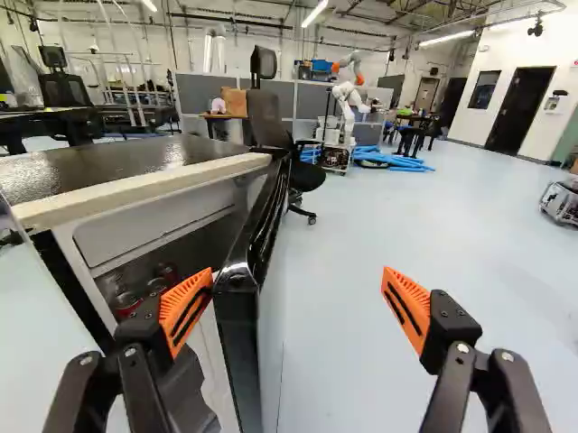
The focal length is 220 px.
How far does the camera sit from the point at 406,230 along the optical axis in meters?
1.869

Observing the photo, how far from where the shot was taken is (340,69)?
3.632 meters

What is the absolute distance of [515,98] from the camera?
521.5 centimetres

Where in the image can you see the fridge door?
[237,280]

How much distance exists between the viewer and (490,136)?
584.3cm

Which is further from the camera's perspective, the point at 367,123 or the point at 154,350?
the point at 367,123

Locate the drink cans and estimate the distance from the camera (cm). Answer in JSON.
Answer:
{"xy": [128, 304], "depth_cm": 50.3}

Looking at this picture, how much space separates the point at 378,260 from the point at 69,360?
63.74 inches

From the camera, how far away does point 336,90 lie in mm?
2862

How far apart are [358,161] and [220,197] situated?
355.5cm

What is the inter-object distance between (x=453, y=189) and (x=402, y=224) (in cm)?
155.8

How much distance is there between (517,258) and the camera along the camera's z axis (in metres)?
1.603

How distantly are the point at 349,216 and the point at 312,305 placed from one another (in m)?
1.145

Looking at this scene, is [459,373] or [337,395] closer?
[459,373]

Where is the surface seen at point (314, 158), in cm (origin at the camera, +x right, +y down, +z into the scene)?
(27.9, -107.2, 343.0)

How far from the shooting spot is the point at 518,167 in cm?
452.2

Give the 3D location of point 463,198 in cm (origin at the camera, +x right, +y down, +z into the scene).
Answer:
(206.3, -34.2, 264.6)

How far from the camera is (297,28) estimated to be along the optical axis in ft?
20.446

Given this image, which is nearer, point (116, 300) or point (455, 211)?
point (116, 300)
